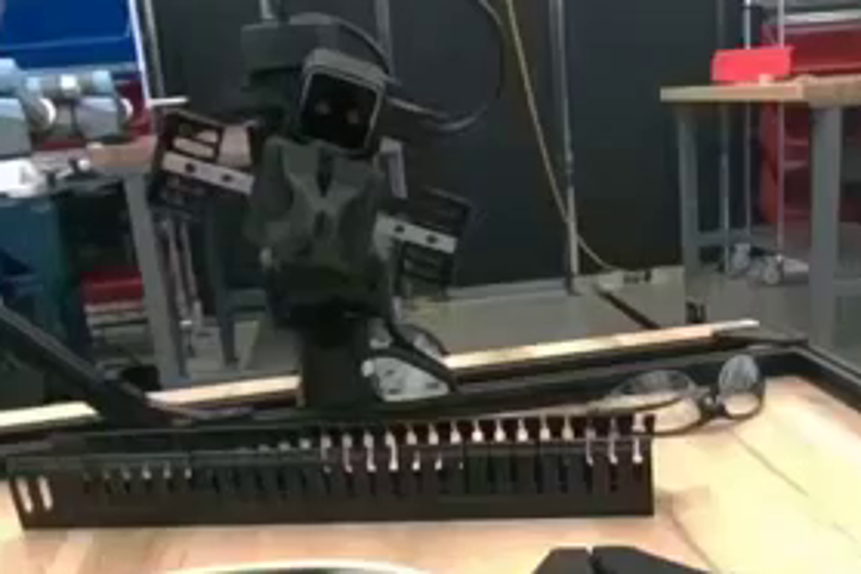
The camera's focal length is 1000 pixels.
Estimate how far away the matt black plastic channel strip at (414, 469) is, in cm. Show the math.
Real size ≈ 40.5 cm
Edges: (10, 478), (649, 464)
Size in pixels = √((649 − 10)² + (478 − 464)²) = 639 px
Depth = focal length × real size / size in pixels = 1000 × 40.5 / 639 = 63.4 cm
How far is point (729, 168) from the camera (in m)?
4.580
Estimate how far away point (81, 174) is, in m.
2.583
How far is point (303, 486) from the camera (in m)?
0.609
